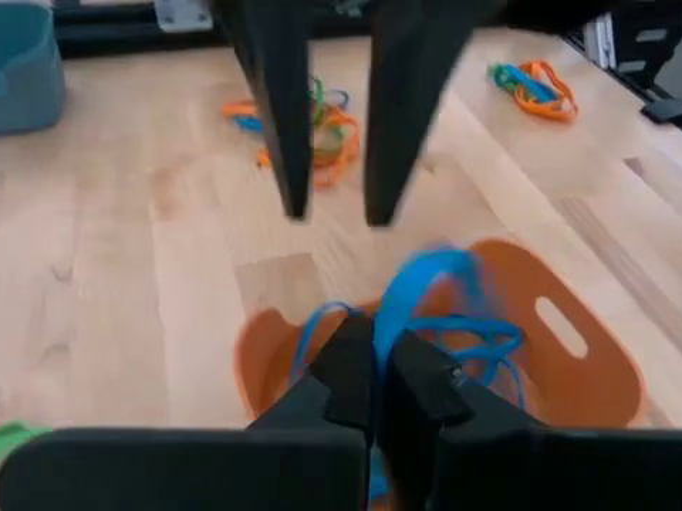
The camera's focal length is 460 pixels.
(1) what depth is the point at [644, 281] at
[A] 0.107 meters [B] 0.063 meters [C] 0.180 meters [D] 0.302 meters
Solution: D
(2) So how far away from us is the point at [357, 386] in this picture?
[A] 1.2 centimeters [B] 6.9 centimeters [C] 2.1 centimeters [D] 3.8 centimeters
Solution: B
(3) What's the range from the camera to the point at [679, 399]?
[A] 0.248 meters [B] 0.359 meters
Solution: A
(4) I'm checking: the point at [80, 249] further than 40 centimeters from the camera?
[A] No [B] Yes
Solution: A
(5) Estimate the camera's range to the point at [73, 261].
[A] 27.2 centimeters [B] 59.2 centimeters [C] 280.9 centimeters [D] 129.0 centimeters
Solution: A
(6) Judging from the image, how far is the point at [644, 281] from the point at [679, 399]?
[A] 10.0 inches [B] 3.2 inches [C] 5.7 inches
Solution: B
